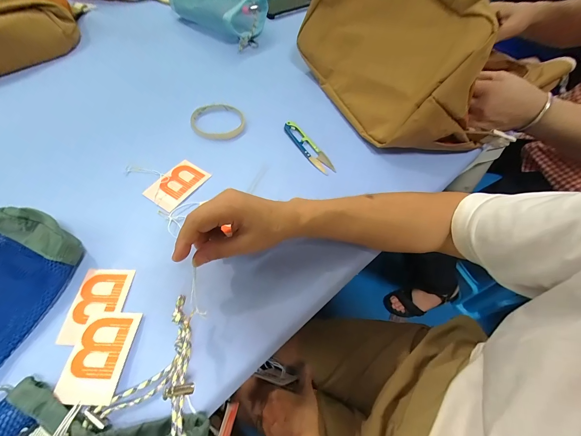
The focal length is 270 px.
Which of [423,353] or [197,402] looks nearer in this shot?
[197,402]

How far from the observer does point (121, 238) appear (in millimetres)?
338

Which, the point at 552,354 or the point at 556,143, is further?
the point at 556,143

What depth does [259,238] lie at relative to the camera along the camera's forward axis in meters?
0.270

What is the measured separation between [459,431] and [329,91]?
50.7 cm

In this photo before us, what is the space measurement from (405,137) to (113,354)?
1.416ft

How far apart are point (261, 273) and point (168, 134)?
346 mm

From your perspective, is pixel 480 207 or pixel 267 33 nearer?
pixel 480 207

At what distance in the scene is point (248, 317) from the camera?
0.292 metres

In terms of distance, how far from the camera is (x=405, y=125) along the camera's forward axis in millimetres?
367

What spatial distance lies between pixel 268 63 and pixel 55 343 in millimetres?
546

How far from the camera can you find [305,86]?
0.505 meters

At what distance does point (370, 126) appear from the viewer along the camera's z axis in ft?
1.427

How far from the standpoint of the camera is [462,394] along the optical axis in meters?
0.294

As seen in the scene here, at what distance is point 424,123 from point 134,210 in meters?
0.403

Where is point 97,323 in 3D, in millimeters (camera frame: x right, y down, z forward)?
(-199, 109, 279)

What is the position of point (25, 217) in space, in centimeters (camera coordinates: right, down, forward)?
(-30.5, -0.1, 31.1)

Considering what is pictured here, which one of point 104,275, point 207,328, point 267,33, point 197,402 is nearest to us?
point 197,402

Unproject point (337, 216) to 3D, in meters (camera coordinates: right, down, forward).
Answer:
(0.051, -0.002, 0.293)

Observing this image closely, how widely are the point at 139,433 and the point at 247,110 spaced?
479mm

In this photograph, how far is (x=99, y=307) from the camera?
0.290 m

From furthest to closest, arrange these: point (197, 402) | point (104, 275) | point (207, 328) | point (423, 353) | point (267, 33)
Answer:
point (267, 33), point (423, 353), point (104, 275), point (207, 328), point (197, 402)

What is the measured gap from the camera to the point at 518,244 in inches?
9.77
